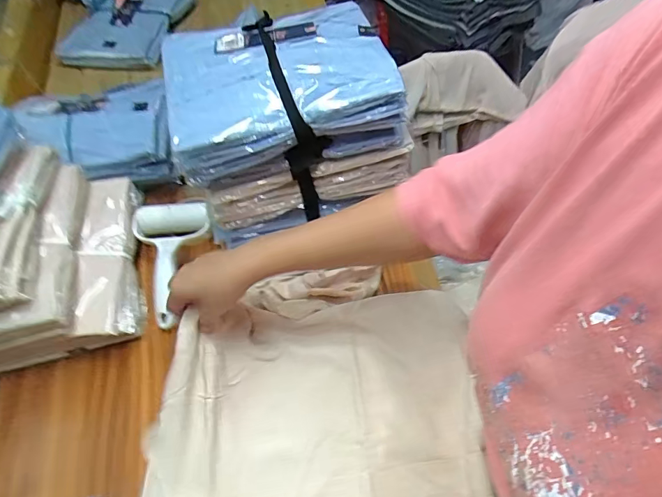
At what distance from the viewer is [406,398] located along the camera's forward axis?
504mm

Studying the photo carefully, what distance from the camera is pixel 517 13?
5.151 ft

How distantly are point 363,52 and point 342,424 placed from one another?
435 millimetres

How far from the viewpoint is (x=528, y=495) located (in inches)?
8.84

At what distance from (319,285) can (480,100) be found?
0.792m

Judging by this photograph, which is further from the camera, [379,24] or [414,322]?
[379,24]

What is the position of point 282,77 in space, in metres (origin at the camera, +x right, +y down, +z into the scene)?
(-0.050, -0.184, 0.493)

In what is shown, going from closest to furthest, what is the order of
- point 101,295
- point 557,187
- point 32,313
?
1. point 557,187
2. point 32,313
3. point 101,295

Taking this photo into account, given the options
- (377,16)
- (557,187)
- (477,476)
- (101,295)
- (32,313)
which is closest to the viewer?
(557,187)

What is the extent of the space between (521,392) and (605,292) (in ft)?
0.274

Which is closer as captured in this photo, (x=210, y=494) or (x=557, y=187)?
(x=557, y=187)

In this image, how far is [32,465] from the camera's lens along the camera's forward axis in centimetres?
54.5

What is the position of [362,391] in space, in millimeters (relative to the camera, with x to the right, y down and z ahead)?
(41, 183, 520)

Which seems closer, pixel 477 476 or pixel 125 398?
pixel 477 476

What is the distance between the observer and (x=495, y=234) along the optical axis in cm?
32.5

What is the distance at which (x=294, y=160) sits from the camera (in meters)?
0.521

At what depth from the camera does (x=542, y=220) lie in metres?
0.248

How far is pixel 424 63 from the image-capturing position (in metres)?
1.030

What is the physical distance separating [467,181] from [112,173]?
1.880 ft

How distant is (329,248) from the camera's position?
432mm

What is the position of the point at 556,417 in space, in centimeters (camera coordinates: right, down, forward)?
(12.9, 9.6, 22.1)

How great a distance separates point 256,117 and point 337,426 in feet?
1.194

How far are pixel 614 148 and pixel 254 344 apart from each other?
18.05 inches
